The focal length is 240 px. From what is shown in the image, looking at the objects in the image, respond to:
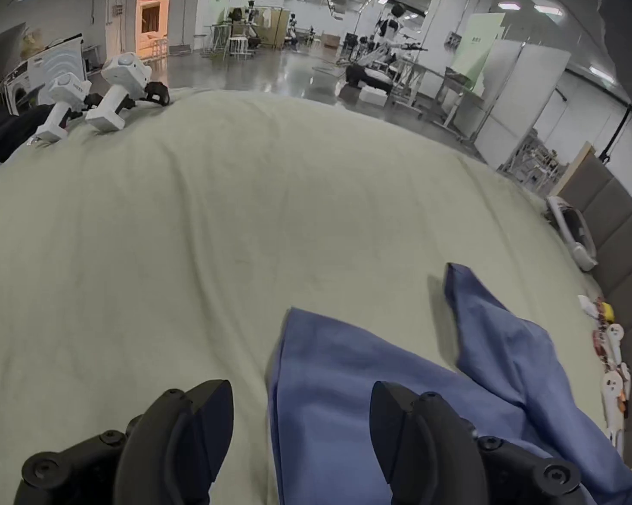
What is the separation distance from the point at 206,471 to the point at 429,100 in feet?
17.596

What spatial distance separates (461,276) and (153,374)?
0.313 meters

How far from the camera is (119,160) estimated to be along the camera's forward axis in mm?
290

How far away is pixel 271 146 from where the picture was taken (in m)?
0.377

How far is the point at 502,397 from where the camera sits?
0.181m

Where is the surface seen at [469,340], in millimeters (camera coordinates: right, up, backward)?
(162, -87, -212)

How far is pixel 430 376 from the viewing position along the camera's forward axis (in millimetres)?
184

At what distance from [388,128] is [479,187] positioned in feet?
0.922

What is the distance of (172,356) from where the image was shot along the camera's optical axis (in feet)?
0.489

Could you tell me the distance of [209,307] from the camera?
7.17 inches

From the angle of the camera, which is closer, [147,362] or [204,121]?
[147,362]

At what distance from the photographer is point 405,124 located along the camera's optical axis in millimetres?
2482

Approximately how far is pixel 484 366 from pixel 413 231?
19.0 cm

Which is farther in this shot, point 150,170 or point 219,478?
point 150,170

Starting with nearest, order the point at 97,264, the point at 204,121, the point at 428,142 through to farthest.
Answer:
the point at 97,264, the point at 204,121, the point at 428,142

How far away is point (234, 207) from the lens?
265mm

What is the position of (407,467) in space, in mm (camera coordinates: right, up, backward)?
(33, -71, -57)

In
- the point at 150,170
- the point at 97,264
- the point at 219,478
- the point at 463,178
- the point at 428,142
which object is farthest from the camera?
the point at 428,142

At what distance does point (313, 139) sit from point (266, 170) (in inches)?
6.05

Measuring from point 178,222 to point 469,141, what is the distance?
3712 millimetres

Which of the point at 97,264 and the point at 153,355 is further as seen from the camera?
the point at 97,264

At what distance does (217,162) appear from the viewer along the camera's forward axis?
319 millimetres

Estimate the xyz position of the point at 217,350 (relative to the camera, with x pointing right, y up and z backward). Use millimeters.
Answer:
(-74, -72, -162)
